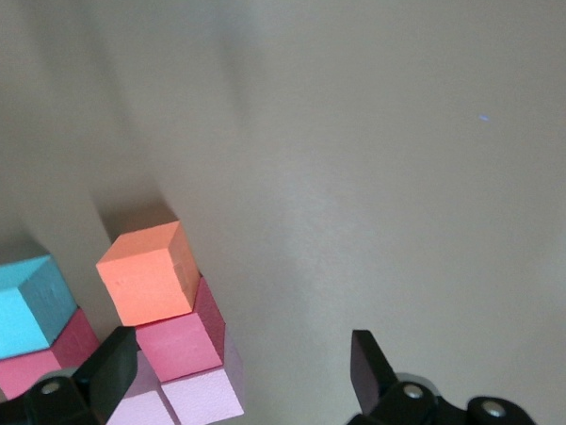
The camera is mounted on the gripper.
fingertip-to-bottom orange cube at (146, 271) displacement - 8.4cm left, 0.4cm up, 11.9cm forward.
